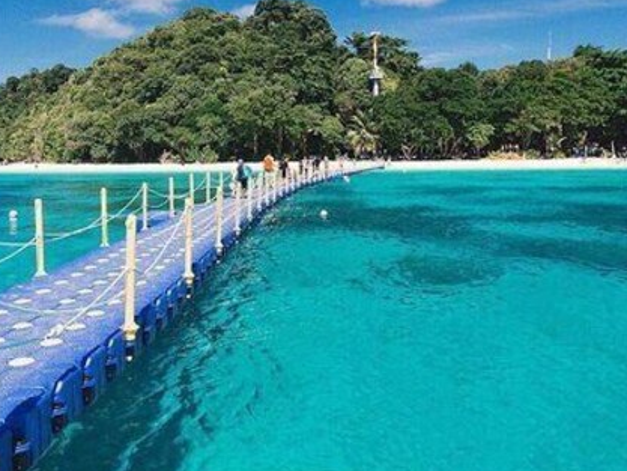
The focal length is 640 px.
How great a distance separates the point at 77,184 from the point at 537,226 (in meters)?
41.7

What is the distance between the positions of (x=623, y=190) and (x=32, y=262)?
3926 cm

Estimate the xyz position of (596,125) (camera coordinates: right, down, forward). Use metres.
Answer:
(32.18, -12.79, 75.79)

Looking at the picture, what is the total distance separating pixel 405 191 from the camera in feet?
138

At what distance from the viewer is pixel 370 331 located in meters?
11.5

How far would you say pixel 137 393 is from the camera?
8566mm

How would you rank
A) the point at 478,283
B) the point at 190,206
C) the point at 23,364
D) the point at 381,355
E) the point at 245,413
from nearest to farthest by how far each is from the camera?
the point at 23,364
the point at 245,413
the point at 381,355
the point at 190,206
the point at 478,283

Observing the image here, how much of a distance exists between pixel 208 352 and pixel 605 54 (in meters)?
80.1

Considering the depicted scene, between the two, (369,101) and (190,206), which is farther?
(369,101)

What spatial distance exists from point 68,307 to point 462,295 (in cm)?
846

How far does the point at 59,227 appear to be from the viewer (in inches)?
1049

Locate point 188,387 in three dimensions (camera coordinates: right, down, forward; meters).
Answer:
(-1.76, 2.10, 8.88)

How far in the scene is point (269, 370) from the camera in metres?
9.55

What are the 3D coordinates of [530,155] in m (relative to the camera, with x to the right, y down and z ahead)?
(25.47, -9.65, 77.94)

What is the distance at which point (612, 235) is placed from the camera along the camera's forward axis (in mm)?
23805

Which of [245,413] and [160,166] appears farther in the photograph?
[160,166]

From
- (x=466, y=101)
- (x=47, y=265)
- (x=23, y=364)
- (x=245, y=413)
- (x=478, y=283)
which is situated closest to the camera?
(x=23, y=364)

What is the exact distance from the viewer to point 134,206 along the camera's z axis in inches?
1389

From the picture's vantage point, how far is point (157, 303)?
1017cm

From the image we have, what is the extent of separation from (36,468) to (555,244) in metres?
18.6

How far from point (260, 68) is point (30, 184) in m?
30.9

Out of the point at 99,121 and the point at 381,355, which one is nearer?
the point at 381,355

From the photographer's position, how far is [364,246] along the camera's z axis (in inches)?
806
